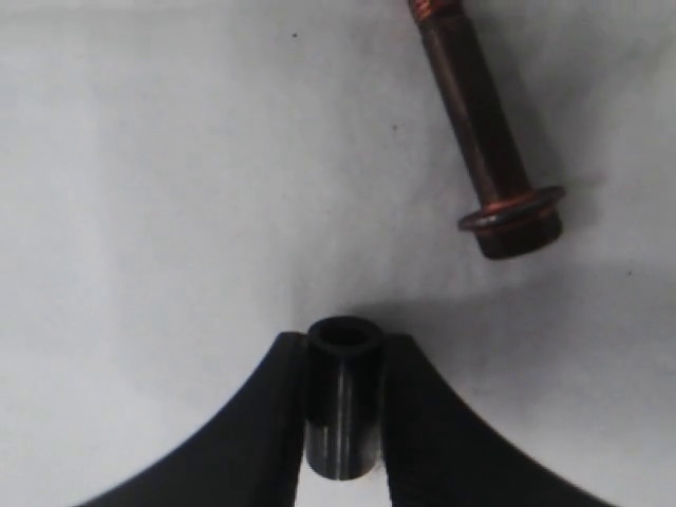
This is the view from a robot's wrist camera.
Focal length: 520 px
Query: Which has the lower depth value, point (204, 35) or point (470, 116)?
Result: point (470, 116)
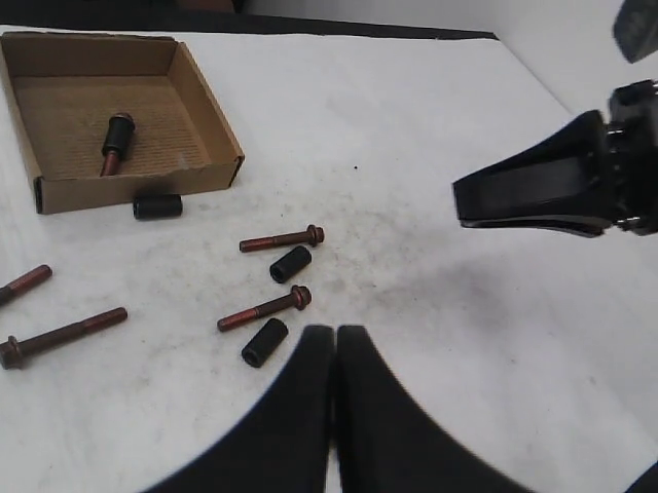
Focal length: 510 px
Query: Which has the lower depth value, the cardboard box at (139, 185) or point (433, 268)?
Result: cardboard box at (139, 185)
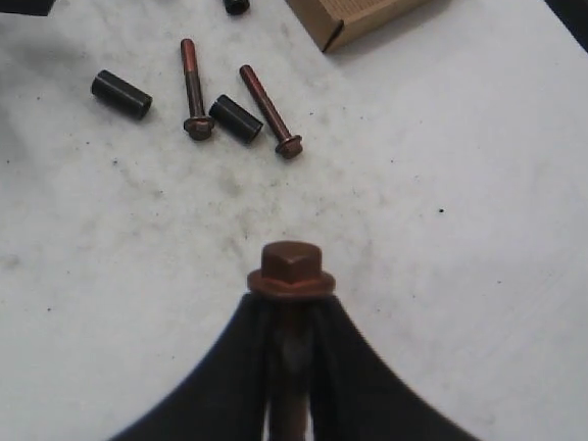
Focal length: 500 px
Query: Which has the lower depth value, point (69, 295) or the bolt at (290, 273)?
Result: bolt at (290, 273)
